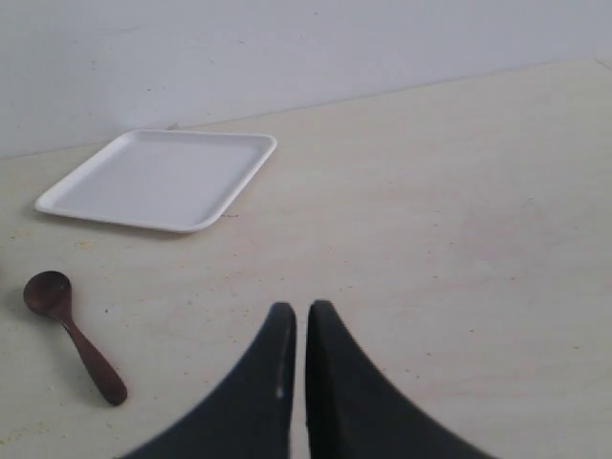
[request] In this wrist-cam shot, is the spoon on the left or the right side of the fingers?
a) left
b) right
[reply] a)
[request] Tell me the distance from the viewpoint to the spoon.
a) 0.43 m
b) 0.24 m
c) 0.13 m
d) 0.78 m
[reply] a)
